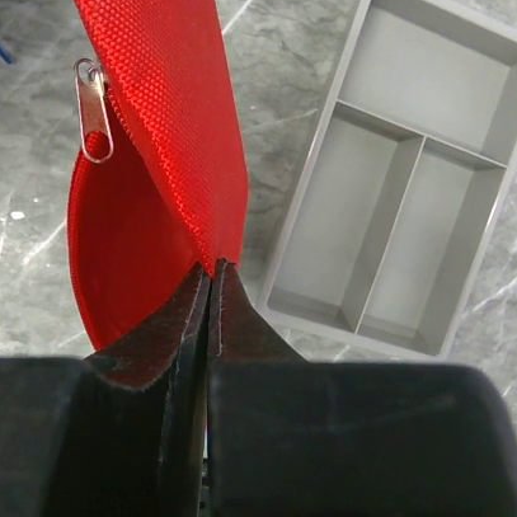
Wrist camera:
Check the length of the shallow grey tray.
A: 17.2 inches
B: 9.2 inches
B: 9.2 inches
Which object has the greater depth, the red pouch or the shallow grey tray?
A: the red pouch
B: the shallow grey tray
B: the shallow grey tray
